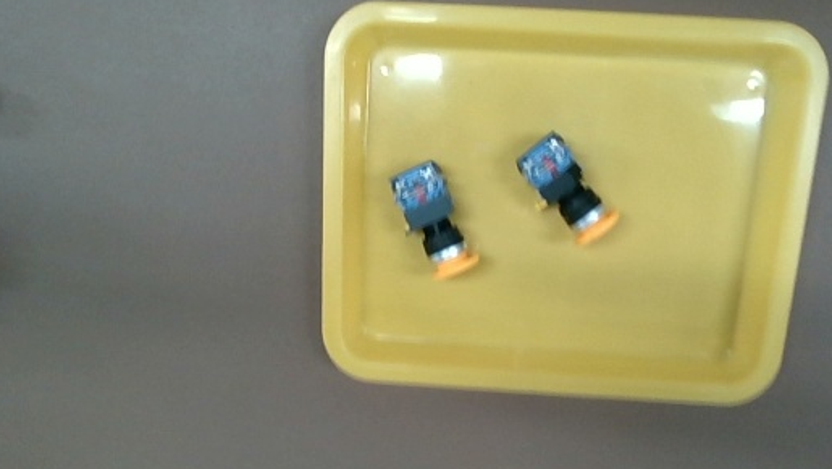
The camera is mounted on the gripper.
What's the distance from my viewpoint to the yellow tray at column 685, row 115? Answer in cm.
44.2

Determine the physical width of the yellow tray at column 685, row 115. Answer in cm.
33.3

